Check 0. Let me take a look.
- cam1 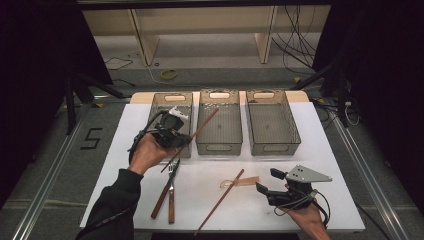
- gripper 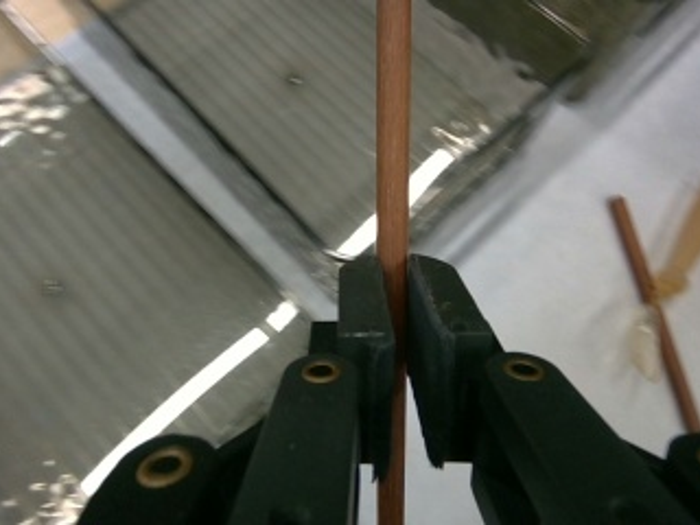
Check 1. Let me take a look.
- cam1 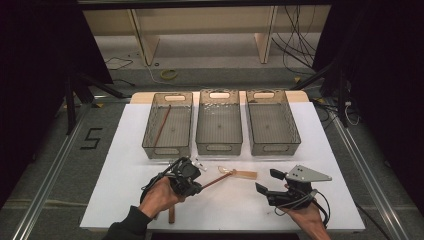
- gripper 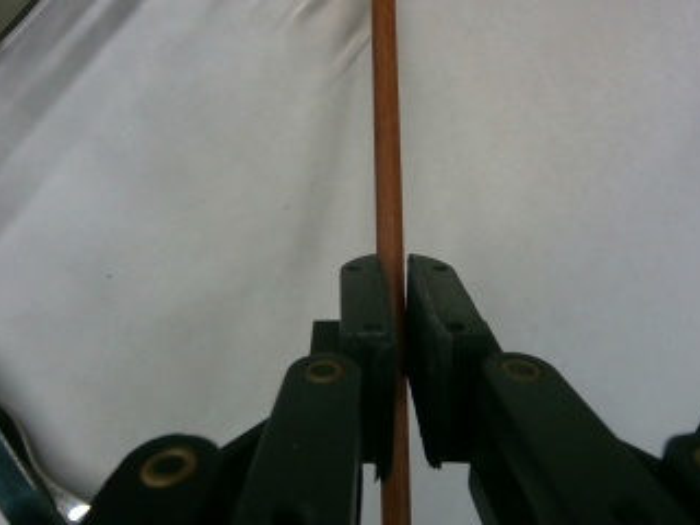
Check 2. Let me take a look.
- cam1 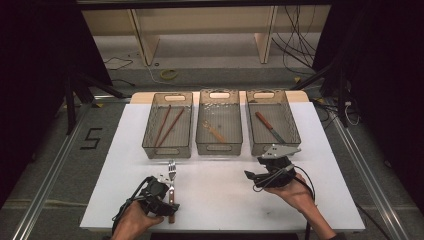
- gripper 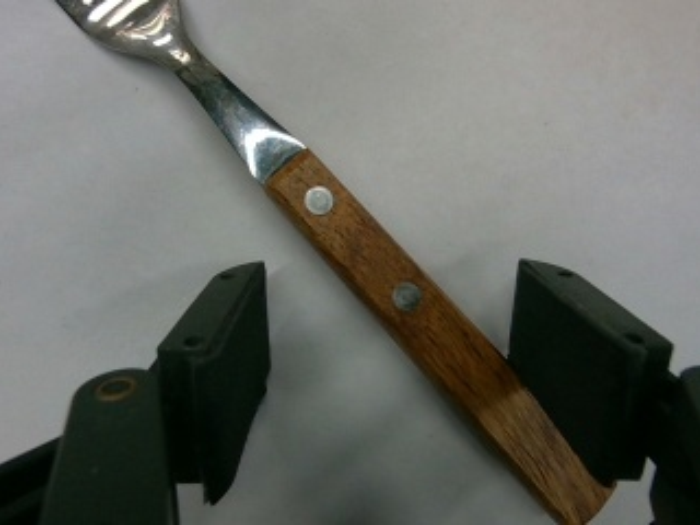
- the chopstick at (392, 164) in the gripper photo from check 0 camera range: 90 mm
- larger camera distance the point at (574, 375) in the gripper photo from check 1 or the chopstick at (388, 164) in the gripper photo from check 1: the point at (574, 375) in the gripper photo from check 1
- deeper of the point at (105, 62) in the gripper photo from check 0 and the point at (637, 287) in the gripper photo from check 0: the point at (105, 62) in the gripper photo from check 0
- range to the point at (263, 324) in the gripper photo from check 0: 239 mm
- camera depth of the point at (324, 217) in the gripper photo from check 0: 259 mm
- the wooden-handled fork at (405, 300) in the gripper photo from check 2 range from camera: 99 mm
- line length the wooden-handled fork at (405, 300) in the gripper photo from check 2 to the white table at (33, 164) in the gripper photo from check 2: 90 mm
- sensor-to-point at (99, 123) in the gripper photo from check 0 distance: 276 mm
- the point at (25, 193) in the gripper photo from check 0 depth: 261 mm
